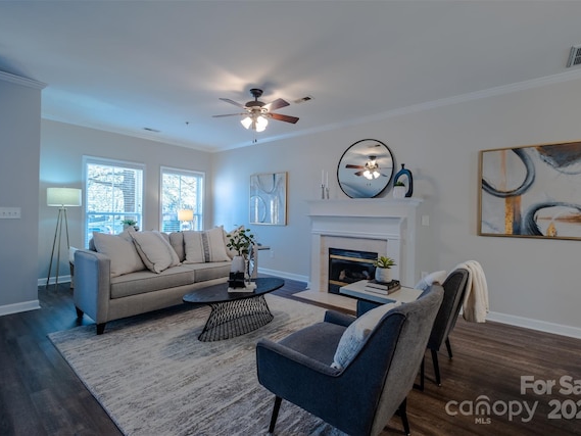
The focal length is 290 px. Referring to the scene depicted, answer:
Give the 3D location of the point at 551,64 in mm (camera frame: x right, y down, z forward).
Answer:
(2528, -1479, 2747)

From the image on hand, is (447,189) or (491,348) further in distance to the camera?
(447,189)

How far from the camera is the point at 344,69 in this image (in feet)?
9.77

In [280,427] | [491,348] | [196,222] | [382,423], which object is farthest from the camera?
[196,222]

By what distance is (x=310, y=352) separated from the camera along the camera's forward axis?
5.55 feet

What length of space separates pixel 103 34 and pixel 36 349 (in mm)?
2741

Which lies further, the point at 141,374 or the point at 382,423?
the point at 141,374

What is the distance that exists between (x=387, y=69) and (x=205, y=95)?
219 centimetres

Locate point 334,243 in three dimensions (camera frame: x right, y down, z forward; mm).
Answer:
(691, 398, 4539)

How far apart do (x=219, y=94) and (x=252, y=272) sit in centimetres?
232

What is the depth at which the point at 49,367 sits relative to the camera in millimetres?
2295

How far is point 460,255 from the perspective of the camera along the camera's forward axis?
3.52 meters

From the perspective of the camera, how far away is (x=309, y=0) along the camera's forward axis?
2044mm

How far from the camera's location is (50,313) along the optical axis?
3419 millimetres

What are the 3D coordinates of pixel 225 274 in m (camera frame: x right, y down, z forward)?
(-0.88, 0.76, 3.97)

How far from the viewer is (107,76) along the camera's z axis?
3.29 meters

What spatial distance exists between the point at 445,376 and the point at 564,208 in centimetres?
221

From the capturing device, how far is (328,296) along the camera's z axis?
4.32 metres

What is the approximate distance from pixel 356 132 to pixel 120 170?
14.4 ft

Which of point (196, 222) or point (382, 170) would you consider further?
point (196, 222)

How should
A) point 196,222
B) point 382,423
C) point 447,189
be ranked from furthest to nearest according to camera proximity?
1. point 196,222
2. point 447,189
3. point 382,423

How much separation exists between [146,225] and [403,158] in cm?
492

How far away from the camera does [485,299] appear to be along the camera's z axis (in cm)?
216
